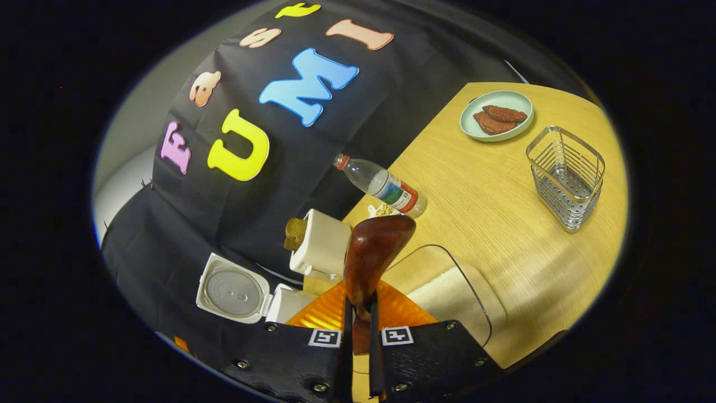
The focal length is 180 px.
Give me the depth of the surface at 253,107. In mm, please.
~536 millimetres
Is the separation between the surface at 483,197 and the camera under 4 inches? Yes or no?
no
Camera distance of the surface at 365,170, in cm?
~31.8 centimetres
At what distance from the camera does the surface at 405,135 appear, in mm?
~627 millimetres
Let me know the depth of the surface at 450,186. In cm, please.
~35.1 centimetres
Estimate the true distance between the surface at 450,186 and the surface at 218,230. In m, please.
~1.052 metres
